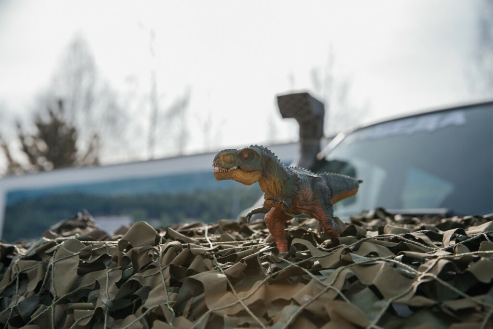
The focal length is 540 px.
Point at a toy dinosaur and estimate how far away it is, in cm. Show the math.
Pixel: (285, 189)
Edge pixels: (214, 160), (332, 208)
Apparent size = √((332 − 214)² + (208 − 160)²) = 127 px
Physical size ≈ 22.0 cm
Distance = focal length × physical size ÷ apparent size = 540 × 22.0 ÷ 127 = 93.5 cm
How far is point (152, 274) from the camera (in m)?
0.941
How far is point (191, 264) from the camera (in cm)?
93.4
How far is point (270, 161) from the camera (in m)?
0.893
